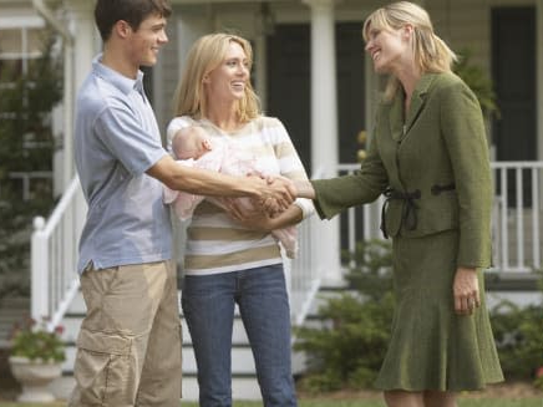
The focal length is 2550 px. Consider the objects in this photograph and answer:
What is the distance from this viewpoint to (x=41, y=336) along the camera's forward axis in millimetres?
19352

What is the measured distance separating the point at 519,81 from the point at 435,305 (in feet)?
49.1

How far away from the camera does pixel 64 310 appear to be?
2002 centimetres

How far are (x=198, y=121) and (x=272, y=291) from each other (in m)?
0.69

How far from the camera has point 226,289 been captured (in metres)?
8.97

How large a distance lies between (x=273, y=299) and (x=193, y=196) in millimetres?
490

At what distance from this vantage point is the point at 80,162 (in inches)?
344

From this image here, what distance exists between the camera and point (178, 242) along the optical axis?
21.0 meters

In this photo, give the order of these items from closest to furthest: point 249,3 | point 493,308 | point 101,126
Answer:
point 101,126, point 493,308, point 249,3

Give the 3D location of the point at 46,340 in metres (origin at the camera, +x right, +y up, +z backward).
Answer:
(-1.70, -1.04, -19.31)

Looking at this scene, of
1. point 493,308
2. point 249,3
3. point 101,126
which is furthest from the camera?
point 249,3

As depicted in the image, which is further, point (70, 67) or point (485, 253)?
point (70, 67)

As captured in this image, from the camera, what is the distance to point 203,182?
864 cm

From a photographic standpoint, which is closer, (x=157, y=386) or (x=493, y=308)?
(x=157, y=386)

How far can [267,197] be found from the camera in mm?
8925

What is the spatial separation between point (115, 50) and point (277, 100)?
1561 centimetres

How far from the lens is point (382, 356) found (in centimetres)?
1905

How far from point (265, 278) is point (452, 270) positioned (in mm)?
699

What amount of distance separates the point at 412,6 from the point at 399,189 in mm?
649

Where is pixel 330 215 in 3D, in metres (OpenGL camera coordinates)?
(0.22, -0.05, -9.59)

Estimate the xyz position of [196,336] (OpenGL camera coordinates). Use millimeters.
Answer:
(-268, -474, -9052)

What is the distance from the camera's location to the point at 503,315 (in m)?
19.5

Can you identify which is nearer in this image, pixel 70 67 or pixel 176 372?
pixel 176 372
